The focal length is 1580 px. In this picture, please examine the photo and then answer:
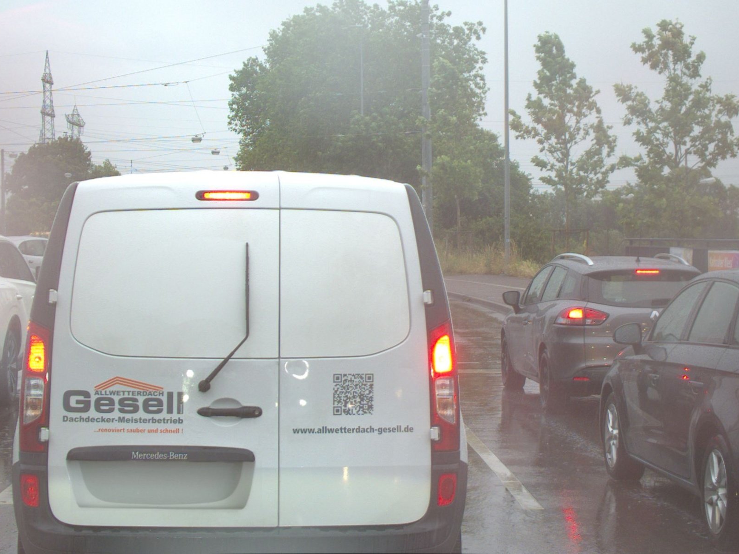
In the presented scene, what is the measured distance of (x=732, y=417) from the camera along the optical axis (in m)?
7.39

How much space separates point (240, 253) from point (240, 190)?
0.79 feet

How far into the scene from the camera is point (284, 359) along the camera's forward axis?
577cm

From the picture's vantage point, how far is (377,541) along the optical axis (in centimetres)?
577

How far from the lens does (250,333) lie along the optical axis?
5787mm

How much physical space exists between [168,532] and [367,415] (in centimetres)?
84

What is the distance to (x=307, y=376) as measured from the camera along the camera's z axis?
5783 mm

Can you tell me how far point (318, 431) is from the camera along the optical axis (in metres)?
5.77

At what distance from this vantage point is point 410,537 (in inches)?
229

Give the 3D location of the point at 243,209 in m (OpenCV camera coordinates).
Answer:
(-0.52, -0.27, 6.45)

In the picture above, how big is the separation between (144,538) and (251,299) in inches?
37.3

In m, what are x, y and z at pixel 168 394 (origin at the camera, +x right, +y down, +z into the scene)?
(-0.73, 0.43, 5.76)

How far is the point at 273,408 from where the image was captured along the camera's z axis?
19.0ft

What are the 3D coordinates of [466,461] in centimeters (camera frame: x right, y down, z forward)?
(36, 68, 589)

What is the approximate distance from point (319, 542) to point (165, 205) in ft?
4.45

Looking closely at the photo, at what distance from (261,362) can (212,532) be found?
64 cm

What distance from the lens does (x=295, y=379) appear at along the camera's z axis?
5755mm

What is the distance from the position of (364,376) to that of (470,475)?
54 centimetres
